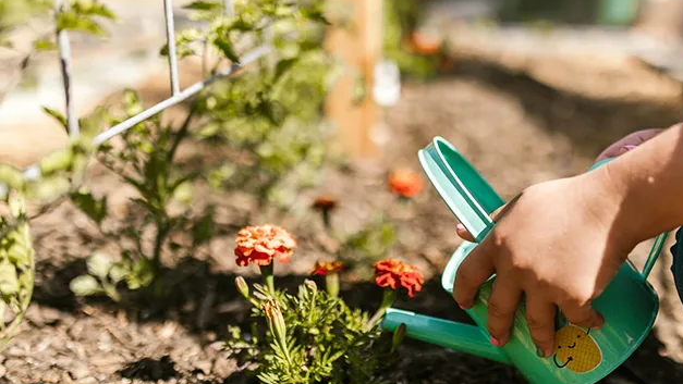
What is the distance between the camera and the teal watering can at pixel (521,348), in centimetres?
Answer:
76.4
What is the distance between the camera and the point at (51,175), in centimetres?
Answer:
69.0
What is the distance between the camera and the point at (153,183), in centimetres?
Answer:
90.7
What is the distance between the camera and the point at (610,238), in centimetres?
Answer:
65.9
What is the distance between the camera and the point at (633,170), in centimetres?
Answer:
65.1
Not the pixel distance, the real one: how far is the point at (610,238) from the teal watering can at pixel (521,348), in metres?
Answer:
0.131
